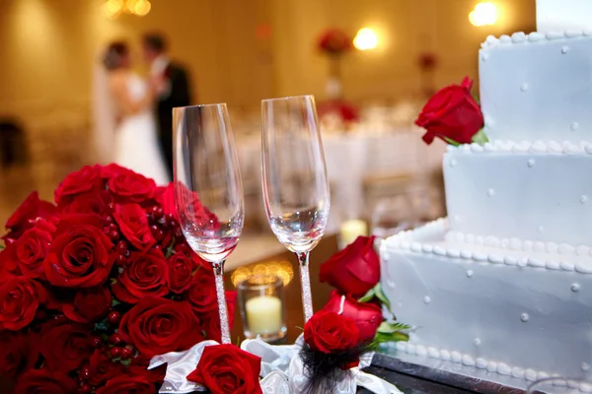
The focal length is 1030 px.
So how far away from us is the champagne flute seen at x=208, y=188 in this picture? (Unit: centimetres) 97.2 cm
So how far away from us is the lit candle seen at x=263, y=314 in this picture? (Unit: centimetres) 117.7 cm
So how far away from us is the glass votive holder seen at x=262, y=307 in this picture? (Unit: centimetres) 117.6 cm
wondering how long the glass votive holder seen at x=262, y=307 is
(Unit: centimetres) 7.7 cm
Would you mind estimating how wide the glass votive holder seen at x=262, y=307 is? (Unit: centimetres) 5.0 cm
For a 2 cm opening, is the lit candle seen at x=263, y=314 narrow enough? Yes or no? no
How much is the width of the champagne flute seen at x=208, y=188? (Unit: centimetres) 6.4 cm
